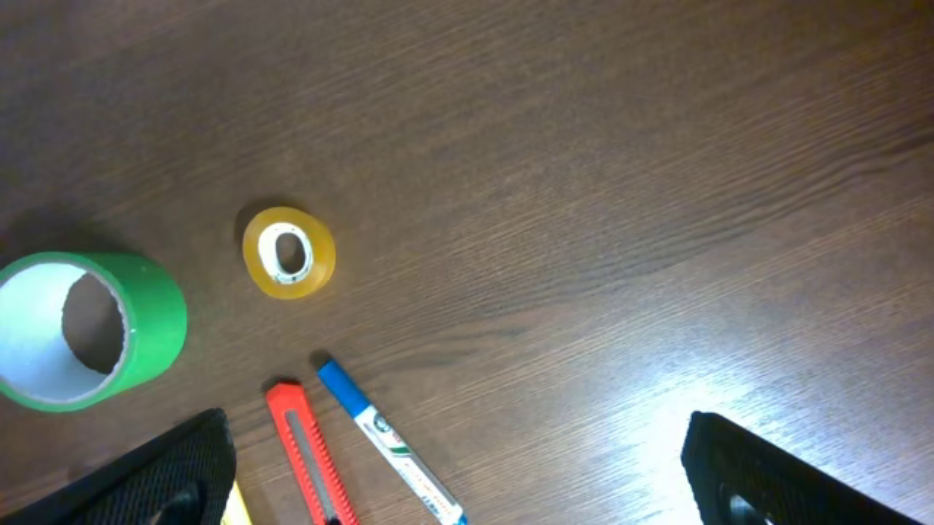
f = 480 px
Query: How must the blue marker at column 390, row 445 translate in the camera frame (left/right, up/down, forward/back) to arrive where the yellow tape roll at column 280, row 220 is? Roughly is fine.
Result: Left 0.07 metres, up 0.14 metres and back 0.01 metres
Query: In this wrist camera shot, should the green-rimmed tape roll at column 47, row 379 be moved to the right or to the left to line up with the gripper?
Result: Right
Query: Down or up in the picture: which way must the yellow tape roll at column 280, row 220 go to end up at the green-rimmed tape roll at column 47, row 379?
Result: Down
Query: Would the fingertips stop short of being level with the green-rimmed tape roll at column 47, row 379 if the gripper moved 0.08 metres the way it points? Yes or no?
Result: Yes
